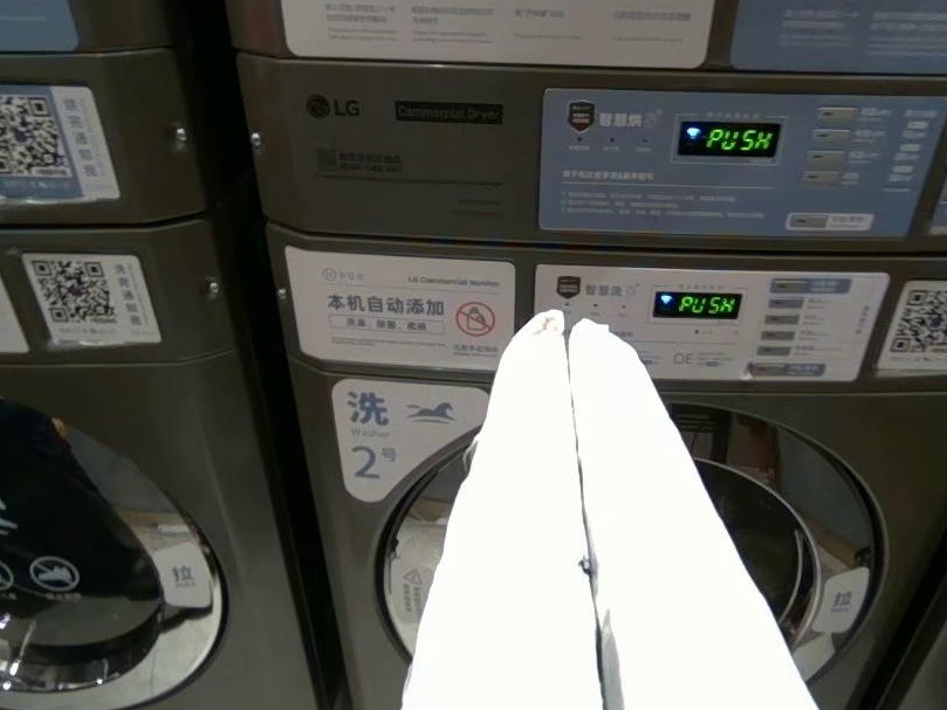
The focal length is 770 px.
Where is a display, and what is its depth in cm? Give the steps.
Pixel: (711, 137)
Edge pixels: (679, 138), (779, 140)
Apparent span = sqrt((779 - 679)^2 + (140 - 138)^2) = 100 px
Physical span: about 7.1 cm
Depth = focal length * physical span / apparent span = 770 * 7.1 / 100 = 54.7 cm
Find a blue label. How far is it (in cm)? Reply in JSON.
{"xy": [862, 20], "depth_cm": 49.6}
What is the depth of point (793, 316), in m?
0.625
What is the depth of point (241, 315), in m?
0.711
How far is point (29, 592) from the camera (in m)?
0.904
